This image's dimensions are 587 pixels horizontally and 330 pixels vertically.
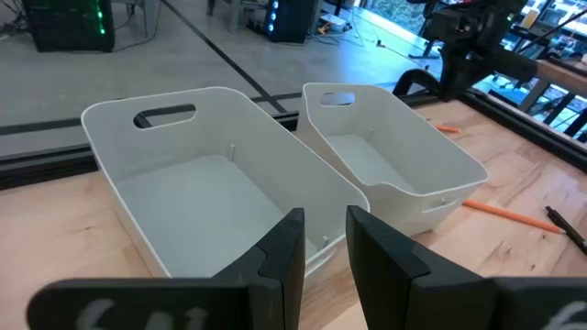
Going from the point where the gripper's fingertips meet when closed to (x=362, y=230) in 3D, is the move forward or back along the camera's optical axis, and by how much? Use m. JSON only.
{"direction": "back", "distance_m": 0.024}

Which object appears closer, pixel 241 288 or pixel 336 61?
pixel 241 288

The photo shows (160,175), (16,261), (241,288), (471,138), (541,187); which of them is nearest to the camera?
(241,288)

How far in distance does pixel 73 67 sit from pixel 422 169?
234.1 cm

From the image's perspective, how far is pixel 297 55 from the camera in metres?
3.047

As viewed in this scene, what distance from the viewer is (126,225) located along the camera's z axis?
23.3cm

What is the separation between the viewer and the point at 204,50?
101.91 inches

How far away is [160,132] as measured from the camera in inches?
10.86

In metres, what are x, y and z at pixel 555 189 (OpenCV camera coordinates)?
(0.429, 0.035, 0.488)

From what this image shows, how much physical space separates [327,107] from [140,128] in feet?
0.727

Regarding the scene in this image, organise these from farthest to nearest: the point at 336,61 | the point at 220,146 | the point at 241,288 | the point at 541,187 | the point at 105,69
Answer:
1. the point at 336,61
2. the point at 105,69
3. the point at 541,187
4. the point at 220,146
5. the point at 241,288

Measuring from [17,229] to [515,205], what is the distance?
55.5 centimetres

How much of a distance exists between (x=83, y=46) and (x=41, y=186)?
93.41 inches

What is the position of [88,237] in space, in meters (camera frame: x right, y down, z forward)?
(-0.161, 0.054, 0.228)

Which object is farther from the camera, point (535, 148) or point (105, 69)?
point (105, 69)

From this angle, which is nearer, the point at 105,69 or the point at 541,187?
the point at 541,187

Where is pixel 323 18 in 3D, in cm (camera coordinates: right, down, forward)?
(33.3, -187.2, 370.8)

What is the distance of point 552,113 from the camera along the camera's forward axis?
8.163ft

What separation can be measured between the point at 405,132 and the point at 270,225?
229mm

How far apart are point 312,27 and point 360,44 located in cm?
74.2

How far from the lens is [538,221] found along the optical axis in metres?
0.396

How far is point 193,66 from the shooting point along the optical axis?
2.320 meters

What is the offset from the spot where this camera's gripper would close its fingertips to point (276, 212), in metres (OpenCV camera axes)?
(-0.030, 0.025, 0.185)

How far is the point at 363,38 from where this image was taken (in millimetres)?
4023

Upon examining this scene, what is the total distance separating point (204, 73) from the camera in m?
2.265

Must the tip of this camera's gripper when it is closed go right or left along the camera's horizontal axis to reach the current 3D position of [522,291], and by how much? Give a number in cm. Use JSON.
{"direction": "right", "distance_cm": 1.7}

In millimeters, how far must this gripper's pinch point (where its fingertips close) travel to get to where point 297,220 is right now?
20
